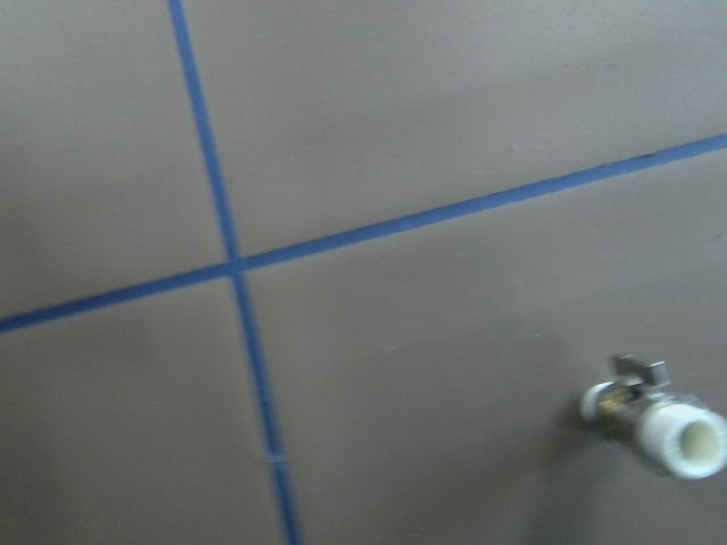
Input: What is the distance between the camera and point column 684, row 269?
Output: 36.5 centimetres.
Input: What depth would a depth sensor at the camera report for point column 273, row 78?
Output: 37.7 centimetres.
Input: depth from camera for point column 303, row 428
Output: 35.7 centimetres.
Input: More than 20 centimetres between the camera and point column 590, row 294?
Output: Yes.
